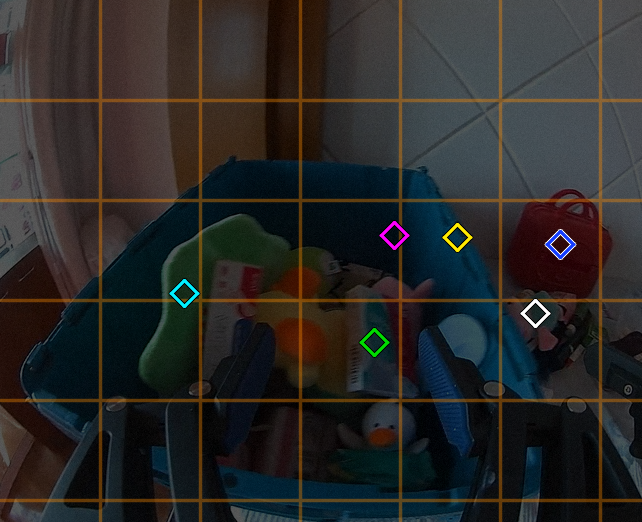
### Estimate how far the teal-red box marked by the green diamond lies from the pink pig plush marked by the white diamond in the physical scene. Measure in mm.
448

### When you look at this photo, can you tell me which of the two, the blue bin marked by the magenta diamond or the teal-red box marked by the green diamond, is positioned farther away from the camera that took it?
blue bin

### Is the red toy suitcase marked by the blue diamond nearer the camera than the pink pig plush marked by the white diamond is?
No

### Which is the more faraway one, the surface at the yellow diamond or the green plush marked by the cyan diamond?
surface at the yellow diamond

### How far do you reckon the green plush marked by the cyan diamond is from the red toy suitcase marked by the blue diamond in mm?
783

